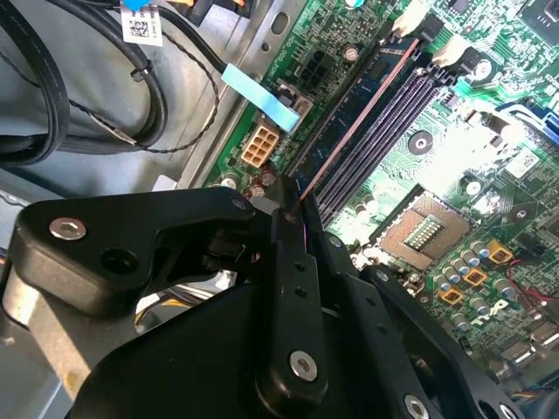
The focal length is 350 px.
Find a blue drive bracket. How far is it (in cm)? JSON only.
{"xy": [247, 87], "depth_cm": 13.9}
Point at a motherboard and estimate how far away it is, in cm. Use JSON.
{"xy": [422, 144], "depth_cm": 16.7}
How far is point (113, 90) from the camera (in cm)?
17.0
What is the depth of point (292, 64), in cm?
14.9
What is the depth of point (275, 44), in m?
0.153
